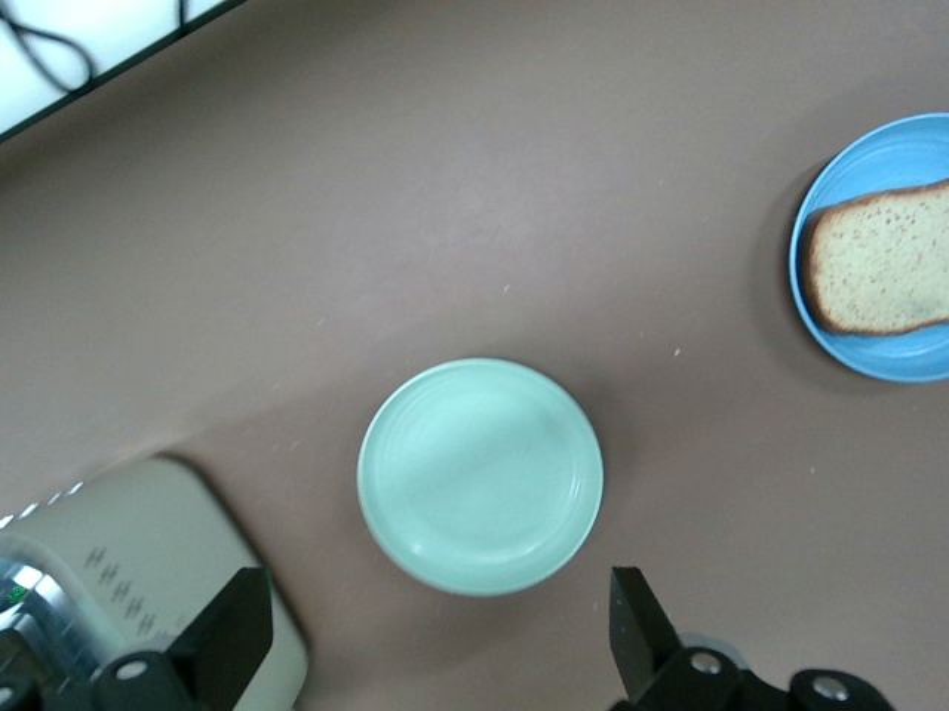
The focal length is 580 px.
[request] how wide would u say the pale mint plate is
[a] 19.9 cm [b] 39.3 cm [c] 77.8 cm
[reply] a
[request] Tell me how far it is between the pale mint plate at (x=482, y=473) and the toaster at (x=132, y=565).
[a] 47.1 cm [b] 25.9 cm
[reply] b
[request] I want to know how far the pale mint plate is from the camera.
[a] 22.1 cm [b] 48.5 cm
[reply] b
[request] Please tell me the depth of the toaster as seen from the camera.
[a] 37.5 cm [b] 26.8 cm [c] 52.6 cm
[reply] a
